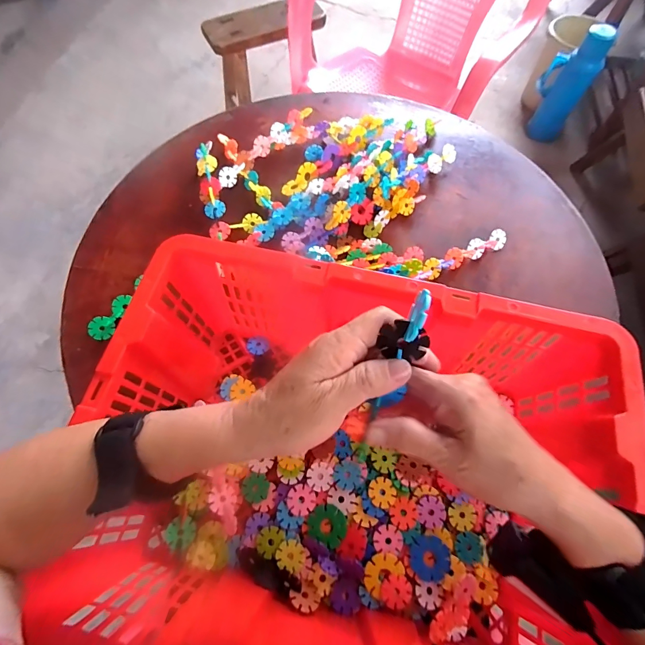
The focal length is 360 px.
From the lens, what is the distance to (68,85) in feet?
4.704

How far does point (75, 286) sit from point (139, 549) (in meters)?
0.365

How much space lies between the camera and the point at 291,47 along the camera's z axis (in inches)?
35.71

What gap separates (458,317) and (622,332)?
146 mm

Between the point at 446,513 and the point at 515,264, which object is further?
the point at 515,264

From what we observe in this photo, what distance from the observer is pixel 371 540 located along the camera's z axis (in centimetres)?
38.3

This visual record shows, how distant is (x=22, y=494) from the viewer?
8.27 inches

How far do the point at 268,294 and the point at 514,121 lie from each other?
1508 millimetres

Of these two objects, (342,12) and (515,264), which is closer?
(515,264)

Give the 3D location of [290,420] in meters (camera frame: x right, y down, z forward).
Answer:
(-0.019, 0.056, 0.204)

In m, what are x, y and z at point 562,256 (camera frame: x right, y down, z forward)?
(0.374, -0.103, 0.555)

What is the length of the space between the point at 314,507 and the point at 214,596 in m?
0.123

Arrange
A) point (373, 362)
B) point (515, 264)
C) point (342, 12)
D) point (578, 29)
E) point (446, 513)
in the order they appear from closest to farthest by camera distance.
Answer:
1. point (373, 362)
2. point (446, 513)
3. point (515, 264)
4. point (578, 29)
5. point (342, 12)

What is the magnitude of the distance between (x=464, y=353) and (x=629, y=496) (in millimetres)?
189

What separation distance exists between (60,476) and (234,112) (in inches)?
26.94

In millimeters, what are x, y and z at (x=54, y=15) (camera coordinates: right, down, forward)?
(-1138, -1307, 1511)

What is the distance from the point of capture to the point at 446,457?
21.3cm

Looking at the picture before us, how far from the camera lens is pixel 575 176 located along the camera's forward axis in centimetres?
131.4

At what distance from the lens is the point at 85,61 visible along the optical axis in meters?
1.471

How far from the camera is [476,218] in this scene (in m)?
0.591

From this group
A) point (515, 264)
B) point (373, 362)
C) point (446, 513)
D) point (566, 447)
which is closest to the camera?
point (373, 362)

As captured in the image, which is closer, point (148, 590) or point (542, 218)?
point (148, 590)

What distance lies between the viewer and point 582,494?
0.212 metres
